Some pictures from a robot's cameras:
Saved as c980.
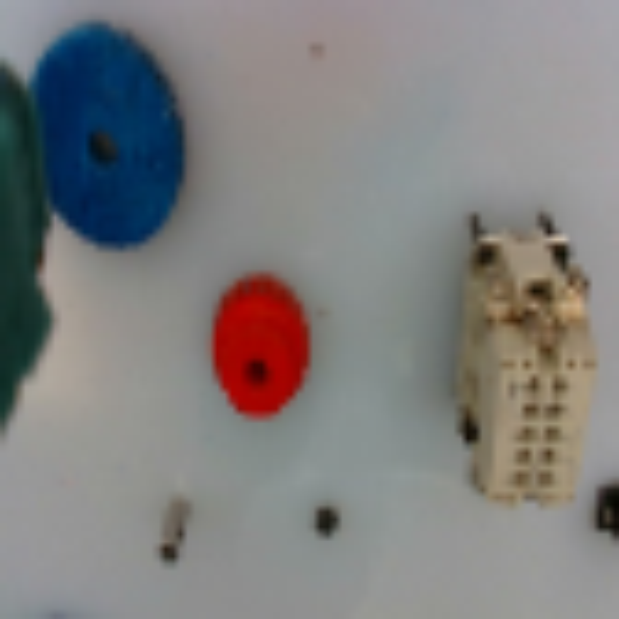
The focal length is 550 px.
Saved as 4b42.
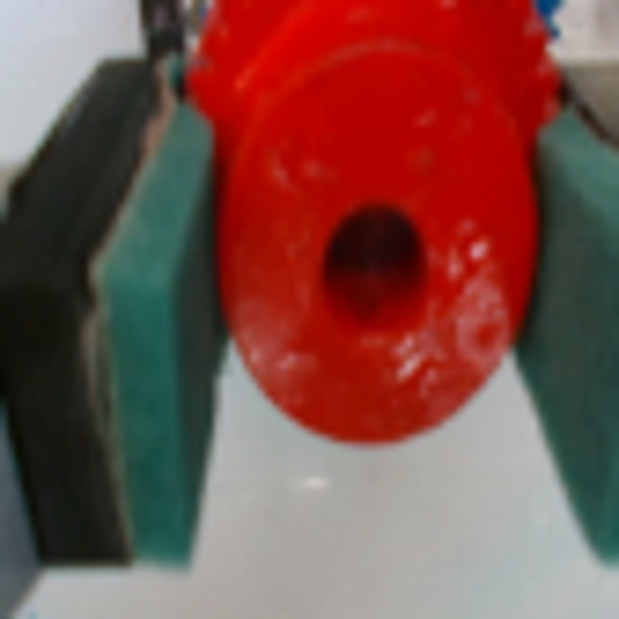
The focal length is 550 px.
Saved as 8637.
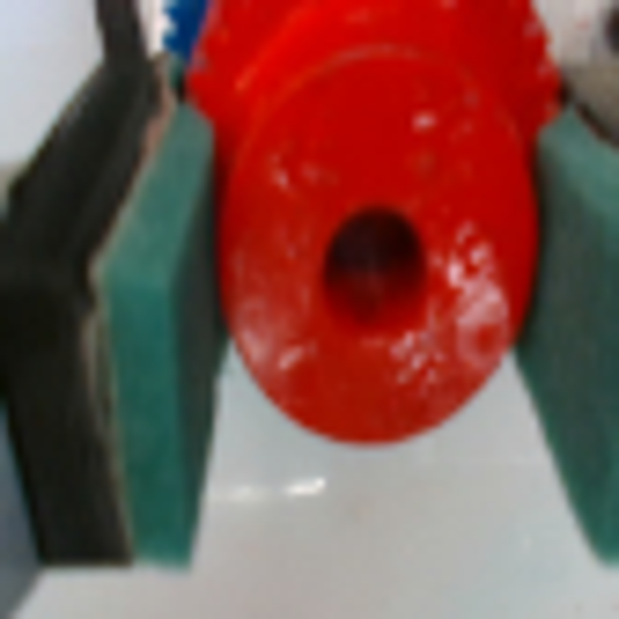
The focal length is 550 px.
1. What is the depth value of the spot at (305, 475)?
From the lens, the spot at (305, 475) is about 37.9 centimetres away.
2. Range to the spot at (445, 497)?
The spot at (445, 497) is at a depth of 38.6 centimetres.
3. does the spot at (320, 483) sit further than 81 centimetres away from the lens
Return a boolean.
false
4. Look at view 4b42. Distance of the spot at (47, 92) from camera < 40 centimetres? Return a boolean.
true
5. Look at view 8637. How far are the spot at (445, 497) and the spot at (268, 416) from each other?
The estimated distance from the spot at (268, 416) to the spot at (445, 497) is 14.4 centimetres.
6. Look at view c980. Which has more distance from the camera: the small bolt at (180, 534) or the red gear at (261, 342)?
For the red gear at (261, 342) versus the small bolt at (180, 534), the deeper object is the small bolt.
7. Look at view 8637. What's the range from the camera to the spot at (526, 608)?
The spot at (526, 608) sits 41.6 centimetres from the camera.
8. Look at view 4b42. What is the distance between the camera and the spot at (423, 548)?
From the lens, the spot at (423, 548) is about 40.0 centimetres away.
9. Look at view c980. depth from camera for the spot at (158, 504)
The depth of the spot at (158, 504) is 40.8 centimetres.
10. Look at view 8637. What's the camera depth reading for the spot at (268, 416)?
The camera sees the spot at (268, 416) at a depth of 36.6 centimetres.
